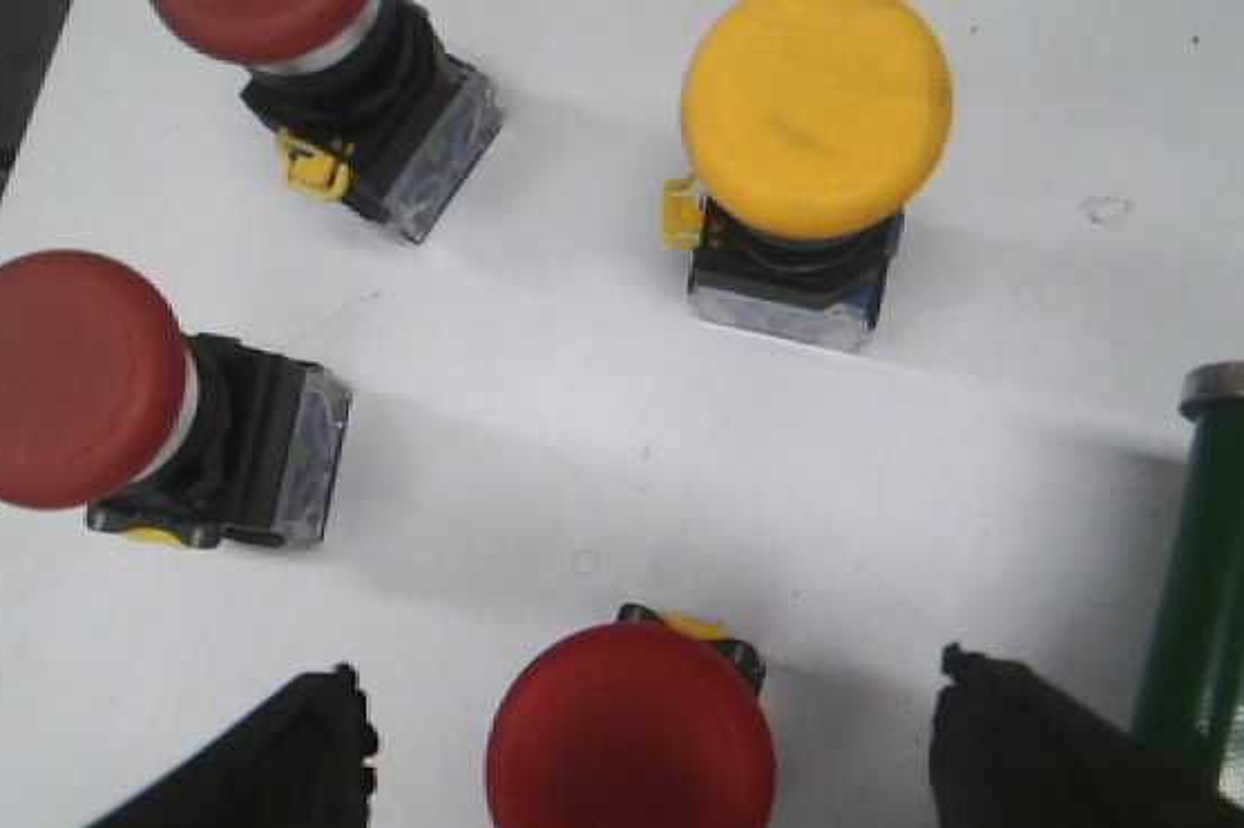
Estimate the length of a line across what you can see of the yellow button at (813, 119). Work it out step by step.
Physical span ~ 3.8 cm
Endpoints: (682, 119), (950, 119)
Span in pixels = 950 - 682 = 268 px
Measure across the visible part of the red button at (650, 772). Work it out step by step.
Physical span ~ 3.8 cm
Endpoints: (487, 772), (773, 772)
Span in pixels = 773 - 487 = 286 px
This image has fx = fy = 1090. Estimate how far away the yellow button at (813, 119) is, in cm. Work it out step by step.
Distance from the camera = focal length * physical span / span in pixels = 1090 * 3.8 / 268 = 15.5 cm
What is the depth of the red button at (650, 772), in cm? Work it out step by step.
Distance from the camera = focal length * physical span / span in pixels = 1090 * 3.8 / 286 = 14.5 cm
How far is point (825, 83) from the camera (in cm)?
15.5
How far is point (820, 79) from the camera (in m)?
0.155
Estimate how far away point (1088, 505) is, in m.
0.217
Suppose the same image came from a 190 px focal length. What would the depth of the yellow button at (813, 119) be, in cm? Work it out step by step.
Distance from the camera = focal length * physical span / span in pixels = 190 * 3.8 / 268 = 2.7 cm
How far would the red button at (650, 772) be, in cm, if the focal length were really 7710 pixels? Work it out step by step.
Distance from the camera = focal length * physical span / span in pixels = 7710 * 3.8 / 286 = 102.4 cm
